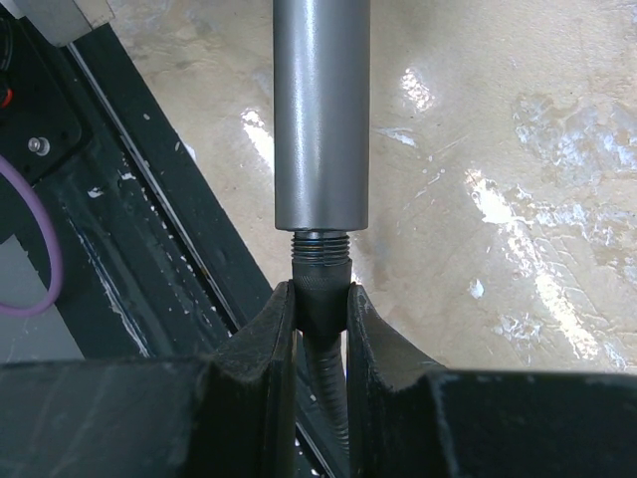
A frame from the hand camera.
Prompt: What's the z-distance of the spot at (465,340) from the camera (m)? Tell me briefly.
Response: Estimated at 0.230 m.

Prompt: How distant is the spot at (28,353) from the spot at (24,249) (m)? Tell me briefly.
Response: About 0.079 m, straight-line.

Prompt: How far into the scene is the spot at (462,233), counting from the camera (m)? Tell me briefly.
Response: 0.227 m or so.

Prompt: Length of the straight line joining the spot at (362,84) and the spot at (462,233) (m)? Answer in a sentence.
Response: My estimate is 0.133 m.

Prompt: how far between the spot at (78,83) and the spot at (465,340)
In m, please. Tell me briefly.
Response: Just about 0.314 m.

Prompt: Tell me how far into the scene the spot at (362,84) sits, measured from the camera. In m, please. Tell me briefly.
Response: Roughly 0.121 m.

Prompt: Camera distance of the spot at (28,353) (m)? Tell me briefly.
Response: Roughly 0.294 m.

